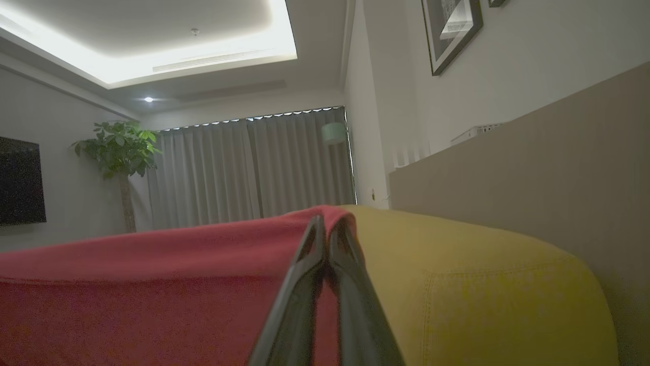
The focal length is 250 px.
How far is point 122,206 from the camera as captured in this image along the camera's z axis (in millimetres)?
3085

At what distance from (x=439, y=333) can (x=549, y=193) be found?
34.5 cm

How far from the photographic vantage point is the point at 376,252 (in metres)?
0.64

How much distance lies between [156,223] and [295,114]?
2.58 meters

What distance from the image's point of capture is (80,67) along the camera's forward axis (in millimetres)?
2474

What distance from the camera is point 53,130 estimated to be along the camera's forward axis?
2.33 meters

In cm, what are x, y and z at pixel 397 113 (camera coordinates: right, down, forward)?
(47.7, -59.4, 165.6)

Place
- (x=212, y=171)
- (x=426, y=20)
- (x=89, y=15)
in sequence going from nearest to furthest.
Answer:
(x=426, y=20) → (x=89, y=15) → (x=212, y=171)

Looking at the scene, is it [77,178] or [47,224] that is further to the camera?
[77,178]

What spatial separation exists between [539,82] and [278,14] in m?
2.43

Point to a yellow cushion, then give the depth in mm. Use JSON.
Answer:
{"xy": [482, 284], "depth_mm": 335}

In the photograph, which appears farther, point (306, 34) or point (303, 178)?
point (303, 178)

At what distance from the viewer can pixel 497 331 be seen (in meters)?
0.32

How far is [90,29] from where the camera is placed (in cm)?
218.5

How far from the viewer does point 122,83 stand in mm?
2793

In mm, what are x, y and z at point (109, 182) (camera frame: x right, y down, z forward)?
(-2585, -245, 2939)

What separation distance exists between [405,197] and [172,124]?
365.6cm

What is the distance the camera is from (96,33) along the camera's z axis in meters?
2.24
